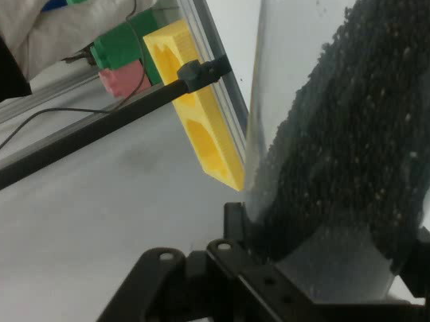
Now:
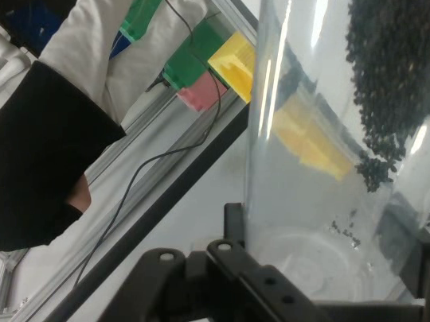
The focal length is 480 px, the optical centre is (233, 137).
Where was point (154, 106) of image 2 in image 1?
[71, 79]
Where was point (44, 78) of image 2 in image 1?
out of view
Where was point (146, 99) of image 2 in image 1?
[64, 71]
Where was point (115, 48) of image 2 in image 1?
[50, 3]
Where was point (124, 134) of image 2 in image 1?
[30, 93]
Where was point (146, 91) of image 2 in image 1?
[67, 62]
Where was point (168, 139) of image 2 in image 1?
[74, 115]
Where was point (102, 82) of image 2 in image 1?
[25, 31]
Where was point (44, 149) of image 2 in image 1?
out of view
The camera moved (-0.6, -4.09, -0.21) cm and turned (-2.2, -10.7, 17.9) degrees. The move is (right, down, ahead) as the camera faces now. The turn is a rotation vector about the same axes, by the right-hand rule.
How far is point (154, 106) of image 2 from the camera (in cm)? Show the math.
Match in image 1: (71, 79)
Lens distortion: small
Without the rotation = (71, 79) rotated by (2.2, 10.7, -17.9) degrees = (152, 101)
Disparity in y = 101 − 106 = -5 px, too small to triangulate
Depth by eye ≈ 348.7 cm
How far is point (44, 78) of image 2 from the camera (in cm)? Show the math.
Match in image 1: out of view, so can't triangulate
Depth by eye ≈ 167.4 cm
